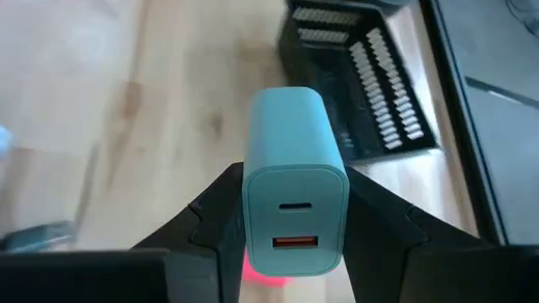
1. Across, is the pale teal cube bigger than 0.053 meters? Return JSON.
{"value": false}
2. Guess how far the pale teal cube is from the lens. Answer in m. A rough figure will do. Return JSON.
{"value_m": 0.08}
